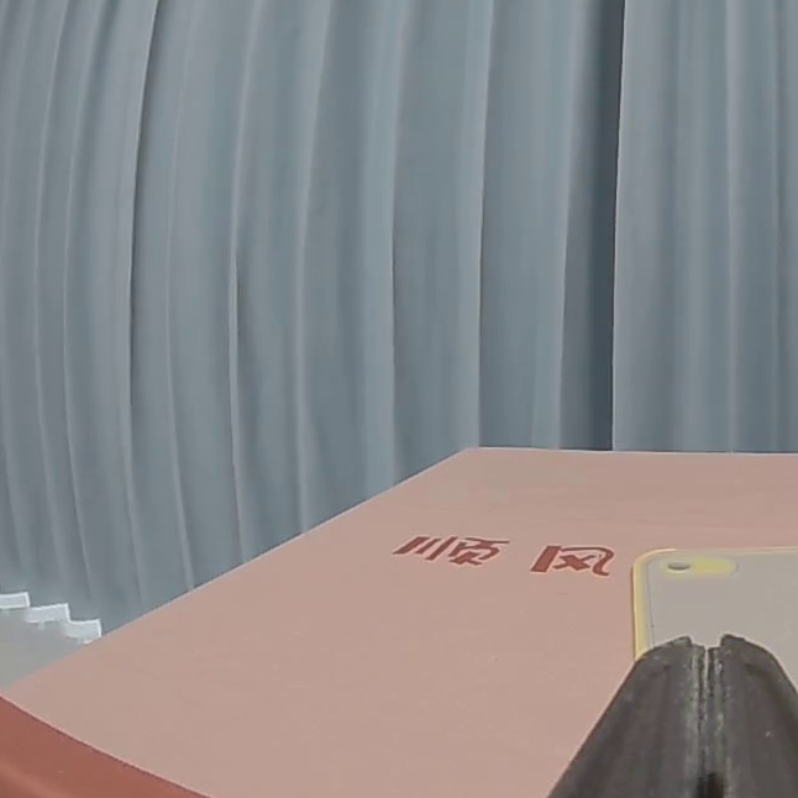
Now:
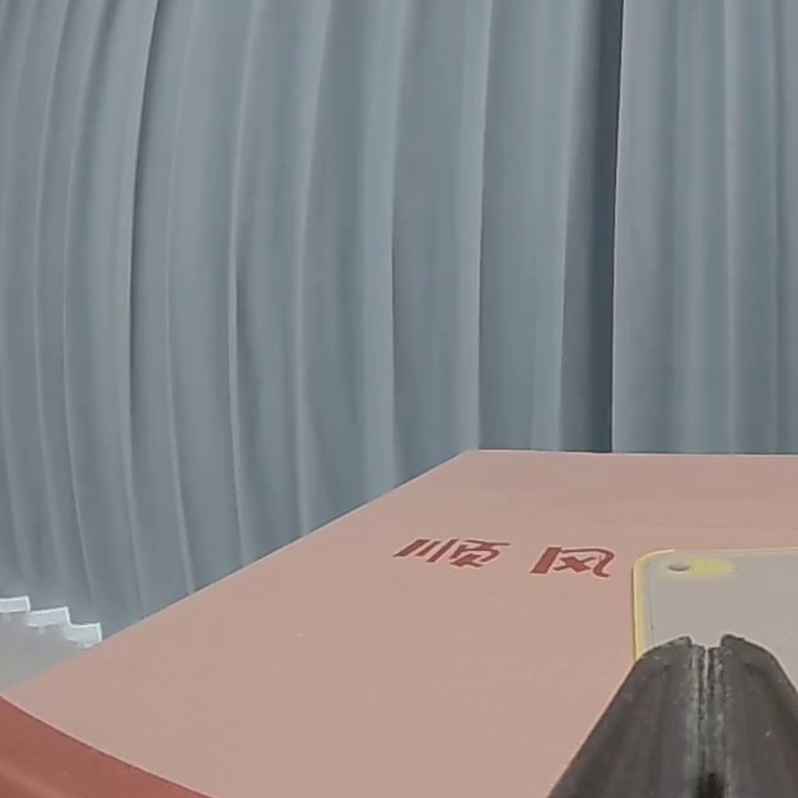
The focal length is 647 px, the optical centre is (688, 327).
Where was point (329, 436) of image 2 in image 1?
[329, 433]
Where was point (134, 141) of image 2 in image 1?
[134, 137]
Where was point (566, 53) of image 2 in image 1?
[567, 50]
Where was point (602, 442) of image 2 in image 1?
[602, 440]
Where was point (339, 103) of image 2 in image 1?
[339, 99]
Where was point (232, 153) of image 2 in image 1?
[233, 150]
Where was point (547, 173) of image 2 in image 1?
[548, 170]
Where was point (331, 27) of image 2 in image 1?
[332, 24]
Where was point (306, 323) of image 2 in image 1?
[307, 319]
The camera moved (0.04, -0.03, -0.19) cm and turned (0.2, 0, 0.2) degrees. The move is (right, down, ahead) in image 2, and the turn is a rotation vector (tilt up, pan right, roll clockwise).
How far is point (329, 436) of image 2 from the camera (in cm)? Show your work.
In image 1: (329, 433)
Lens distortion: too large to triangulate
Depth by eye ~ 126.7 cm
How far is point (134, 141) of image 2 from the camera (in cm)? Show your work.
In image 1: (134, 137)
Lens distortion: too large to triangulate
Depth by eye ~ 126.5 cm
